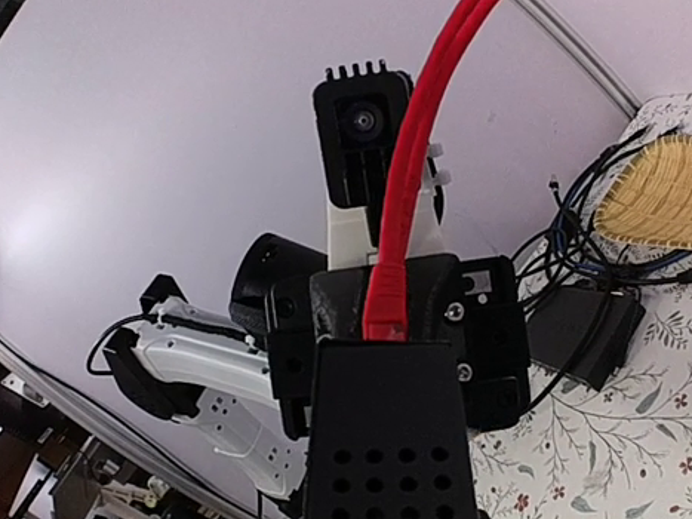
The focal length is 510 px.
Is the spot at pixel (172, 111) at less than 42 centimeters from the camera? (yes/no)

no

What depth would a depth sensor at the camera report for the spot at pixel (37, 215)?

about 75.2 centimeters

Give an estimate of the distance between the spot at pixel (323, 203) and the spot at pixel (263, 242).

about 49.8 centimeters

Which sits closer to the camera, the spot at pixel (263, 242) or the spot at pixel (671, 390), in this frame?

the spot at pixel (263, 242)

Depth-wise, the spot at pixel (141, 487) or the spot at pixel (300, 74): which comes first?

the spot at pixel (300, 74)

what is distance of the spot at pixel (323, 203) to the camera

about 77.9 centimeters

